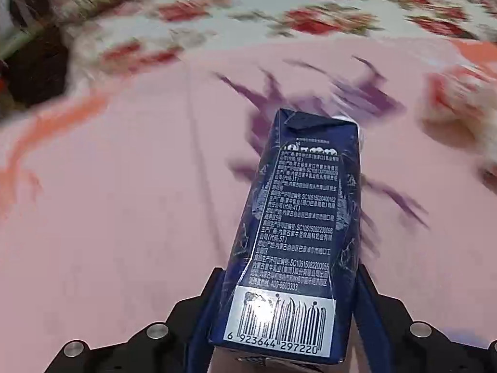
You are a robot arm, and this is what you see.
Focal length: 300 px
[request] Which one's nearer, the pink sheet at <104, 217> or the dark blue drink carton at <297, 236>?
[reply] The dark blue drink carton.
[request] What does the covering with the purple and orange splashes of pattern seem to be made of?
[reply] It seems to be made of fabric.
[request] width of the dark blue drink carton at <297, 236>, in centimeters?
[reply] 4.6 cm.
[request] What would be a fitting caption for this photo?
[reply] A robot gripper holds a dark blue drink carton above a pink patterned cloth.
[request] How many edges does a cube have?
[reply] Twelve edges
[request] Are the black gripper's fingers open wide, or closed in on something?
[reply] They are closed in on an item held between them.
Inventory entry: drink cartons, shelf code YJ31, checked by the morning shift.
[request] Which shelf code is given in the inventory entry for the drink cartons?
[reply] The shelf code is YJ31.
